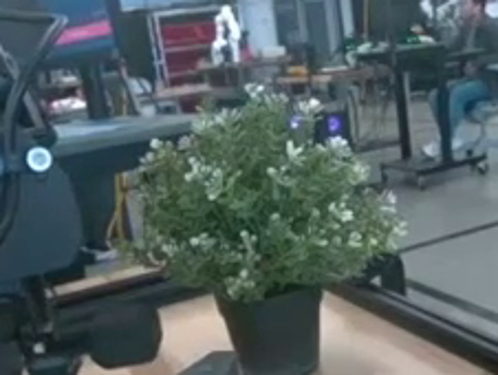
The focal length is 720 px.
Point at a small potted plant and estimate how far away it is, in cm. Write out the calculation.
Pixel: (269, 223)
Edges: (201, 286), (348, 150)
Span in the image = √((348 - 201)² + (286 - 150)²) = 200 px
Actual span ≈ 14.6 cm
Distance = focal length × actual span / span in the image = 720 × 14.6 / 200 = 52.6 cm
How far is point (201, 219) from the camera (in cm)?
49.2
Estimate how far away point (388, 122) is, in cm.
525.1
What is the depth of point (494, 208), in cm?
426.7
